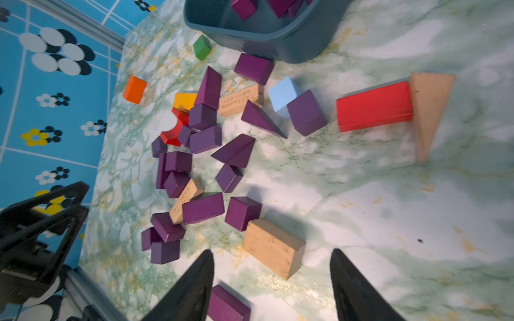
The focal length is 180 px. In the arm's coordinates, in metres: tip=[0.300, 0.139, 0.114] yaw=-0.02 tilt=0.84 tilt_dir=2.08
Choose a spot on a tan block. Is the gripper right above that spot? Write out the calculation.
Tan block: at (273, 247)
Where the gripper would land: (318, 232)
Offset right in the image ≈ -0.037 m
Offset up in the image ≈ -0.013 m
Image right, in the arm's axes = (cos(yaw), sin(yaw)) = (cos(-0.02), sin(-0.02)) = (1.000, -0.020)
Image up, in the arm's axes = (-sin(yaw), cos(yaw)) = (0.020, 1.000)
Move = offset right × image right + offset up × image up = -0.037 × (1.000, -0.020) + (-0.013) × (0.020, 1.000) = (-0.037, -0.012) m
Target = tip + move = (0.300, 0.139) + (-0.037, -0.012) = (0.263, 0.127) m
Distance to move = √((-0.037)² + (-0.012)²) = 0.039 m
Lined up (within 0.02 m)? 0.039 ≥ 0.02, so no
